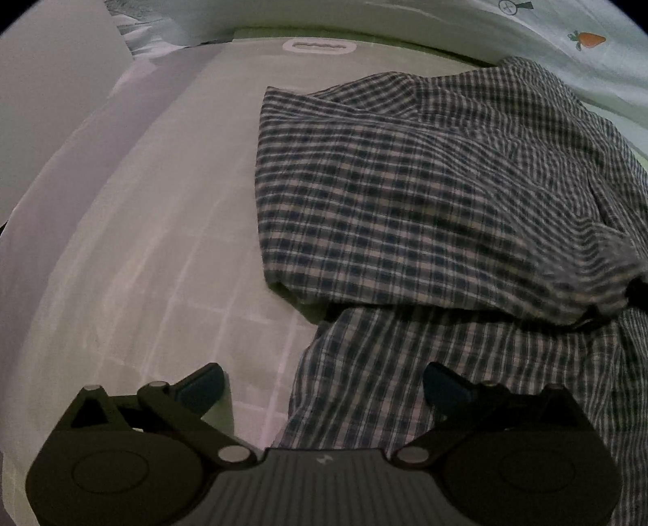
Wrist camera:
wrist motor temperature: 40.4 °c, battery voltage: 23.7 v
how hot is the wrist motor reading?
the wrist motor is at 40.4 °c.
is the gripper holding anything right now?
no, its jaws look open and empty
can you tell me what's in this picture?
a dark two-jawed gripper is in front of a partly folded dark and light checked garment lying on a pale surface with faint grid lines.
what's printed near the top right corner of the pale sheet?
a small orange carrot
Which one's nearer, the spot at [493, 268] or the pale gridded folding mat at [170, 259]?
the spot at [493, 268]
